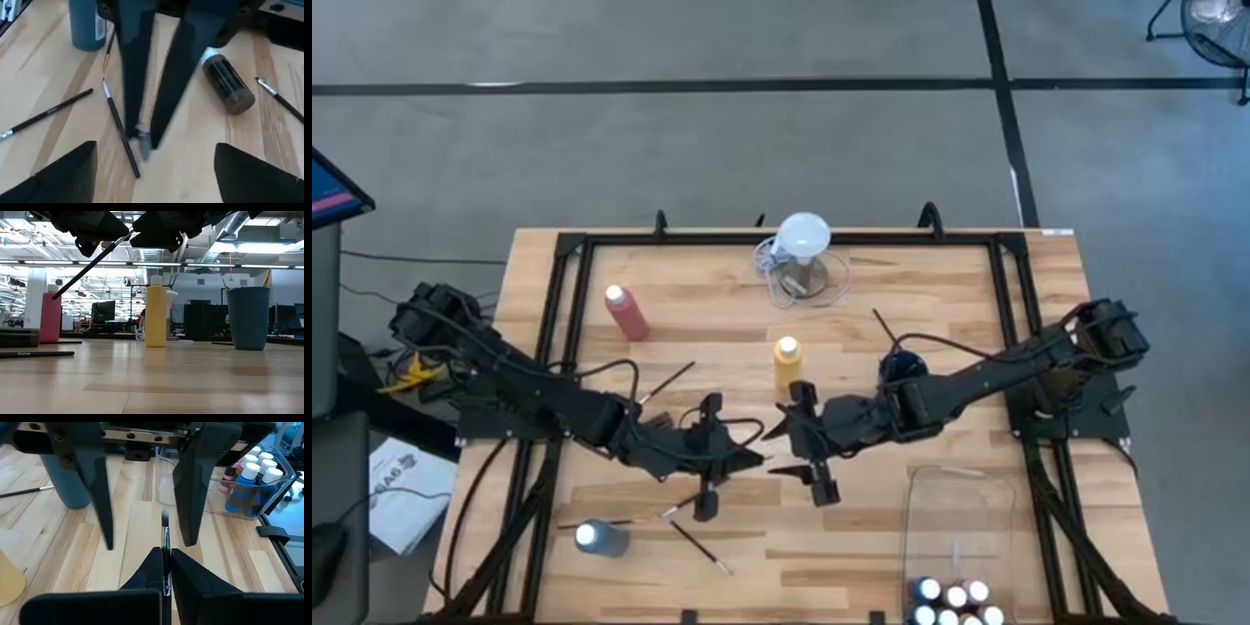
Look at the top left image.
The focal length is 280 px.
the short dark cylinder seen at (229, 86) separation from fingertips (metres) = 0.249
